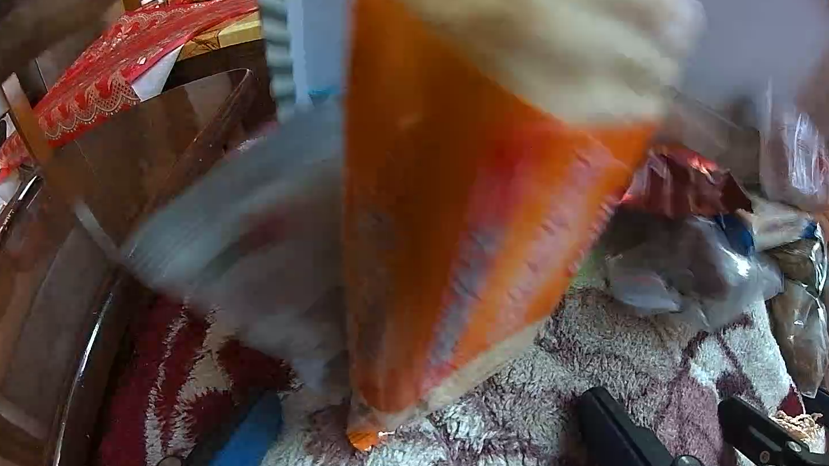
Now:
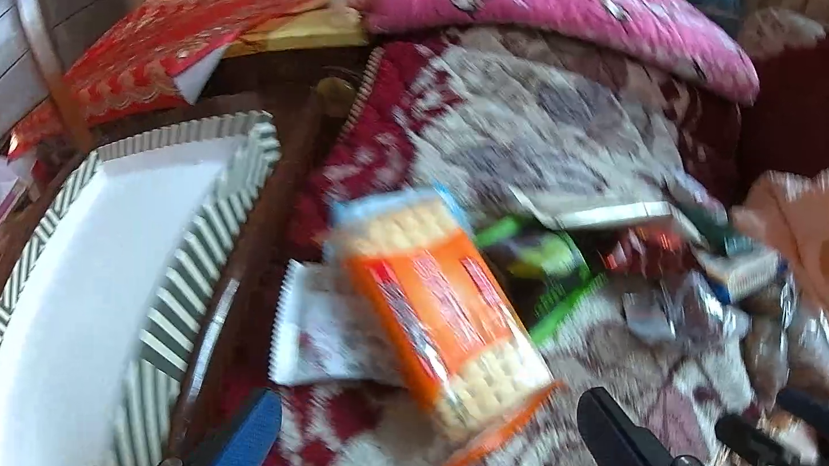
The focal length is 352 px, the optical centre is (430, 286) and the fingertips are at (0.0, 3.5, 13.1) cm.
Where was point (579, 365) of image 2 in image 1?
[544, 355]
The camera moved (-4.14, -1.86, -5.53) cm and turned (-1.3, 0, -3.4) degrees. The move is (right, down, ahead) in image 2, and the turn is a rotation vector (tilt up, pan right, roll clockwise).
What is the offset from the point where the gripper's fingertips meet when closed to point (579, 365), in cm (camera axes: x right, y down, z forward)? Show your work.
Same point in image 1: (544, 355)
Lens distortion: too large to triangulate
Estimated depth ~ 17.1 cm
Right of the camera ~ 7.9 cm
Down from the camera ~ 4.1 cm
Offset = (right, down, depth) - fingertips = (7.9, 4.1, 17.1) - (0.0, 3.5, 13.1) = (7.9, 0.6, 4.0) cm
Between the fingers? no
